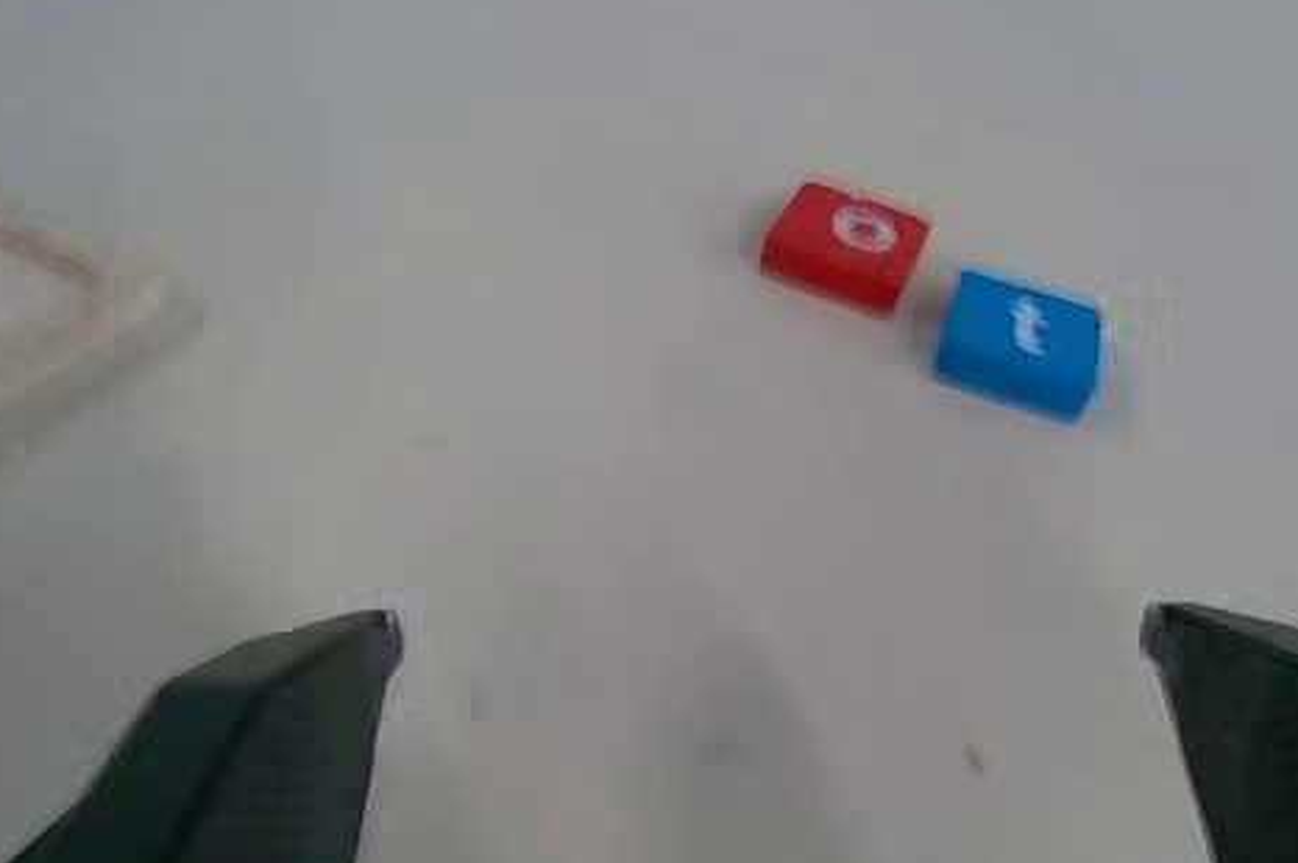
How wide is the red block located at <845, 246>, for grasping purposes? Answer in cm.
3.2 cm
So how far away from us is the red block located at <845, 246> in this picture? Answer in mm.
253 mm
